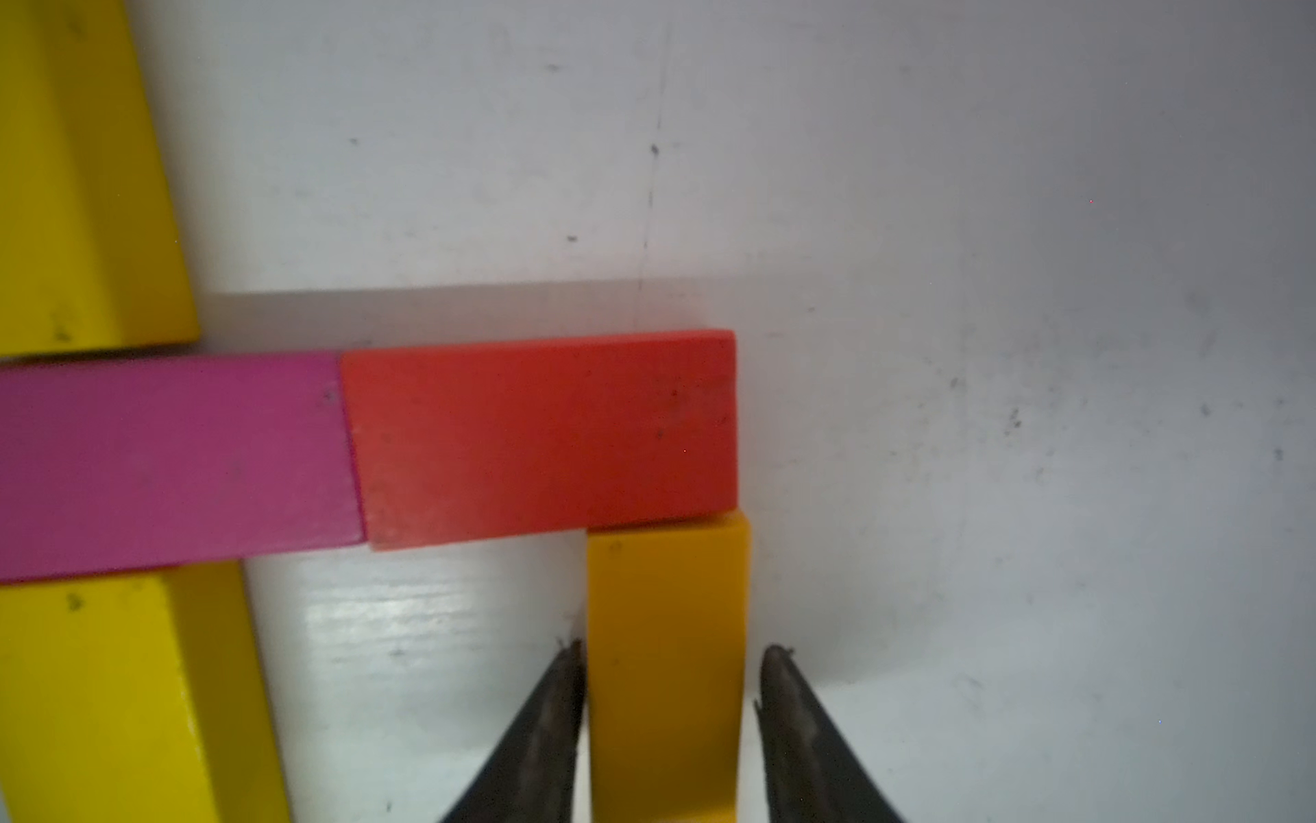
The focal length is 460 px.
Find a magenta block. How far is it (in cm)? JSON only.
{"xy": [166, 461], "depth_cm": 6.0}
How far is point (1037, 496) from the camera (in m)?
0.101
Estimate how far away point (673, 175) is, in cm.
7.5
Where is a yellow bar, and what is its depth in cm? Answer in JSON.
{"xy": [134, 712], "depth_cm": 6.7}
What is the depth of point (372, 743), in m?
0.086
